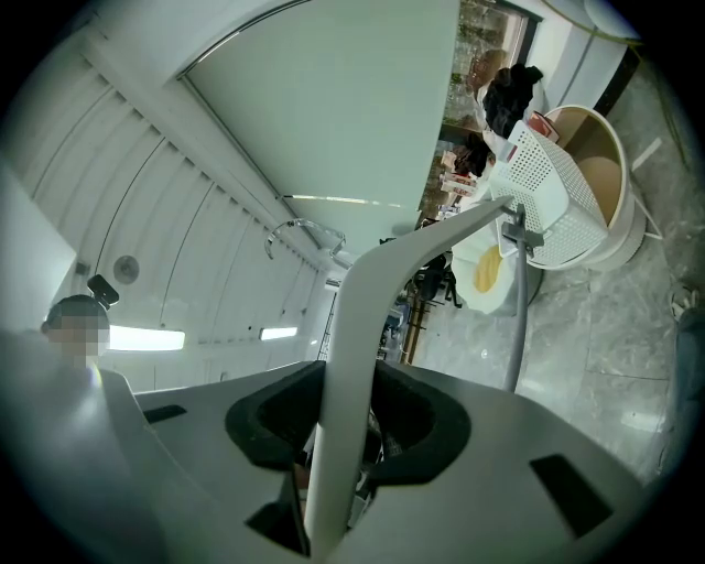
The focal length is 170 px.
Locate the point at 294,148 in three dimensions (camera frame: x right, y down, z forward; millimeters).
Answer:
(-500, -1195, 1246)

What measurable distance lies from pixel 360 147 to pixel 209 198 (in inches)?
67.16

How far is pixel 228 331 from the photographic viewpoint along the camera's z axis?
207.4 centimetres

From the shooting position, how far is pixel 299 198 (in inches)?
81.67

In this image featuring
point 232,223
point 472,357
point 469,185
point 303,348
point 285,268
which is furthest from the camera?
point 303,348

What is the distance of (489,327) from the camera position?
3.812ft

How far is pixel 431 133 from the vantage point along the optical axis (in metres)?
0.85

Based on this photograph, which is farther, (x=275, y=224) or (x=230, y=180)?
(x=275, y=224)

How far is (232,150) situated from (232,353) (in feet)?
8.45

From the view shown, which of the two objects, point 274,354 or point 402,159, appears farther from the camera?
point 274,354

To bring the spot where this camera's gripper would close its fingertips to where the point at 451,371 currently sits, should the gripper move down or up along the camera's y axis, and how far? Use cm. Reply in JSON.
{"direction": "down", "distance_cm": 103.8}

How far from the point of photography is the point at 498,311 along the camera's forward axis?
2.990 feet

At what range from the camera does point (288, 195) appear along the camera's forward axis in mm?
2046

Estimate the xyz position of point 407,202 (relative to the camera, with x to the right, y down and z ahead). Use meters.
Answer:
(0.625, -0.825, 1.643)

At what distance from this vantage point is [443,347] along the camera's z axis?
202.1 cm

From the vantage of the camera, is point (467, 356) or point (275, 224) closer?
point (467, 356)

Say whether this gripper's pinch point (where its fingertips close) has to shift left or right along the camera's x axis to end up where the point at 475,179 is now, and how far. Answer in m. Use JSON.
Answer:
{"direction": "right", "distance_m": 0.998}

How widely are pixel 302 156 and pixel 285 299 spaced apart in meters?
2.85

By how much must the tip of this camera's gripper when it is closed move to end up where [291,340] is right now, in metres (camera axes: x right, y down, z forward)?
(-1.502, 1.582, 3.928)

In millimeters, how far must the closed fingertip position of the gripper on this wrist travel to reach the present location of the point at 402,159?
1524

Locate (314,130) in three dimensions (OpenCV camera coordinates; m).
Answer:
(-0.276, -1.177, 1.042)

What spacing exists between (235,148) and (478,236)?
2.47 meters

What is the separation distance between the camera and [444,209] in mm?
1457

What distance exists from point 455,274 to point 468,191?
81.6 cm

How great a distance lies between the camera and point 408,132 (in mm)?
903

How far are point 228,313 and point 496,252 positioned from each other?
10.203ft

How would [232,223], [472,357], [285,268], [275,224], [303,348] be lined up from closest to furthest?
1. [472,357]
2. [232,223]
3. [275,224]
4. [285,268]
5. [303,348]
